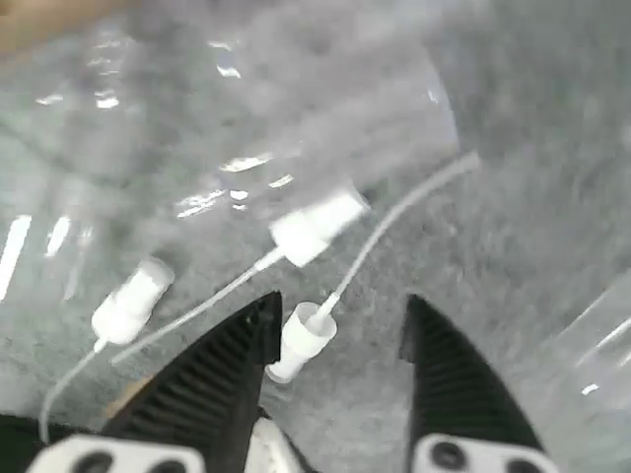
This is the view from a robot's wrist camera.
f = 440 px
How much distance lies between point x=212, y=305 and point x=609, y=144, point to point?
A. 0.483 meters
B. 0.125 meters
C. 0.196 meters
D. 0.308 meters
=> C
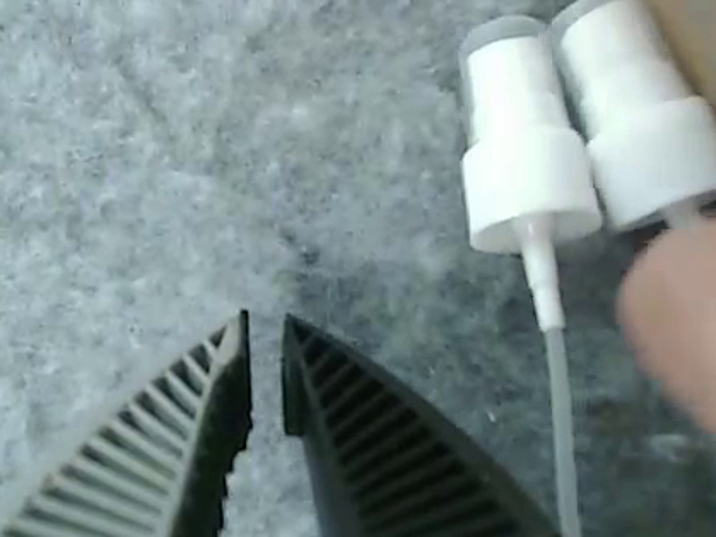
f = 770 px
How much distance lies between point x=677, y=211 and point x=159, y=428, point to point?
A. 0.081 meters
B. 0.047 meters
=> A
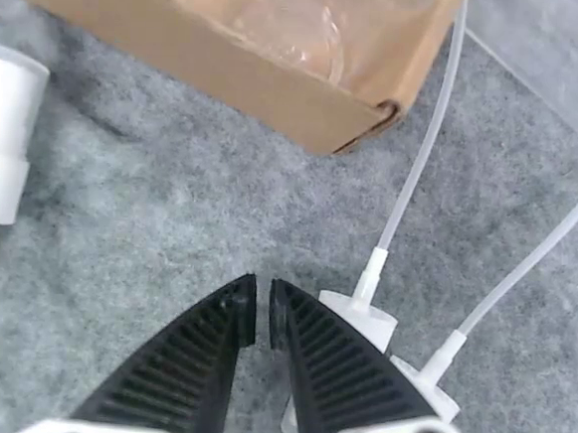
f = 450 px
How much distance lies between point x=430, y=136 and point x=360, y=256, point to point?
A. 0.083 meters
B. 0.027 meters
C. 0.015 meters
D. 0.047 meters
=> D
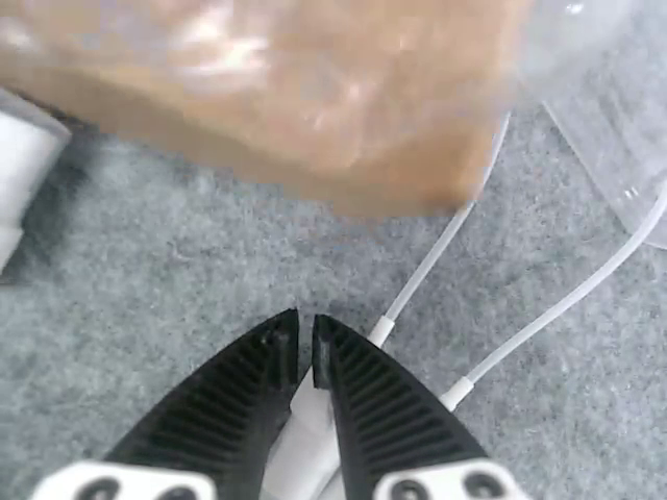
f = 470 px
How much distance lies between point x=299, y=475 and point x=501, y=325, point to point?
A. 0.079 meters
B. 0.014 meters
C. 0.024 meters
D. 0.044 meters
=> A
